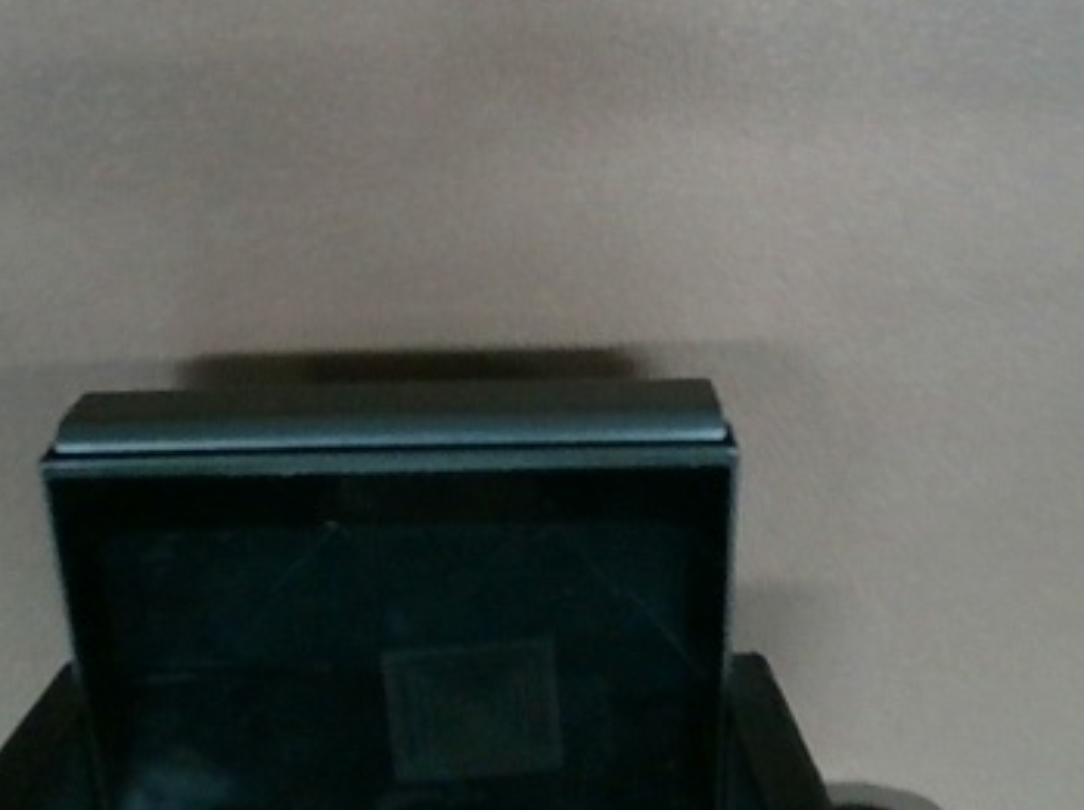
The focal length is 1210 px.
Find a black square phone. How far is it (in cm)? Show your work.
Position in the image: (396, 675)
Opposite edges: (88, 690), (719, 690)
Span in the image = 719 − 88 = 631 px
True span ≈ 7.1 cm
Depth = focal length × true span / span in the image = 1210 × 7.1 / 631 = 13.6 cm
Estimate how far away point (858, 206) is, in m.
0.141
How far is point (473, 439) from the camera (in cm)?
12.7
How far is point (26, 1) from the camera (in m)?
0.137
